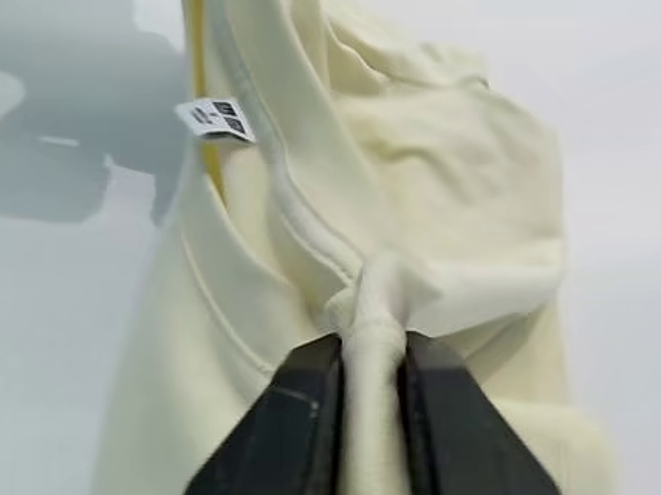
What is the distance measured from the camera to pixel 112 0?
0.888ft

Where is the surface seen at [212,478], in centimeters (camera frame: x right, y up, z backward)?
(-1.5, -2.9, -5.6)

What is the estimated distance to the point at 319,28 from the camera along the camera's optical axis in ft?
0.762

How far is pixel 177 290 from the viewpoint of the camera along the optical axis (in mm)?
168

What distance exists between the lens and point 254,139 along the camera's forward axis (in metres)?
0.192

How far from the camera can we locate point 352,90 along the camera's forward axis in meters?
0.260

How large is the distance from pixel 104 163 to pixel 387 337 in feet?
0.572

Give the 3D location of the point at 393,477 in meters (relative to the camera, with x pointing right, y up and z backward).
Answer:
(0.009, -0.032, -0.061)

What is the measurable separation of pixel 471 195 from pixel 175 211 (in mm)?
134

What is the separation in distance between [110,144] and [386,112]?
0.128m

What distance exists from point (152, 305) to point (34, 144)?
95mm

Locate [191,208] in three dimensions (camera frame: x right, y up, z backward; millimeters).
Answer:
(-51, 14, -184)

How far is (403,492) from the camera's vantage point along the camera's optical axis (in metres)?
0.059

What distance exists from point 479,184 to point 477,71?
9.7 centimetres

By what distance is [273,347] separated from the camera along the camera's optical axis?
0.142m

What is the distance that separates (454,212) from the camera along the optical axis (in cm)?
21.9

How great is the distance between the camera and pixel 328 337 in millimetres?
86

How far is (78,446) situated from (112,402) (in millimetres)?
16
